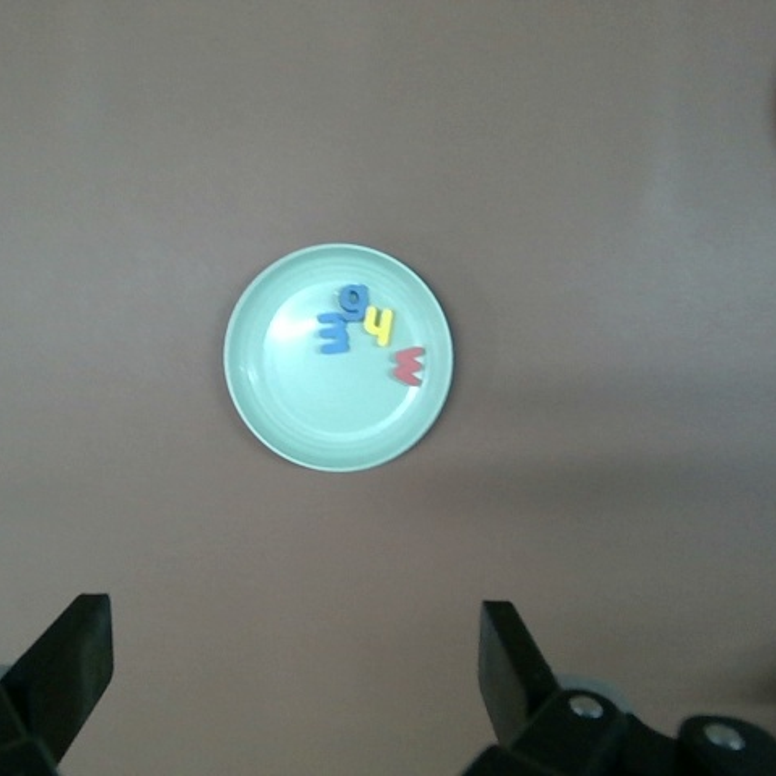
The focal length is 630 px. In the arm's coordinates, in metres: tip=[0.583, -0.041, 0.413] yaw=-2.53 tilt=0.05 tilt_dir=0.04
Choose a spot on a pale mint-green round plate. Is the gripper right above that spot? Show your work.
Pale mint-green round plate: pixel (343, 411)
Where the gripper would land: (346, 436)
Error right in the image ≈ -0.003 m
Error up in the image ≈ 0.023 m
Image right, in the arm's axes = (cos(yaw), sin(yaw)) = (cos(-2.53), sin(-2.53)) = (-0.819, -0.574)
Image up, in the arm's axes = (-sin(yaw), cos(yaw)) = (0.574, -0.819)
Move = error right * image right + error up * image up = -0.003 * (-0.819, -0.574) + 0.023 * (0.574, -0.819) = (0.016, -0.017) m
New position = tip + move = (0.583, -0.041) + (0.016, -0.017) = (0.599, -0.058) m
Distance to move = sqrt(0.016^2 + (-0.017)^2) = 0.023 m
Lined up (within 0.02 m)? 0.023 >= 0.02, so no
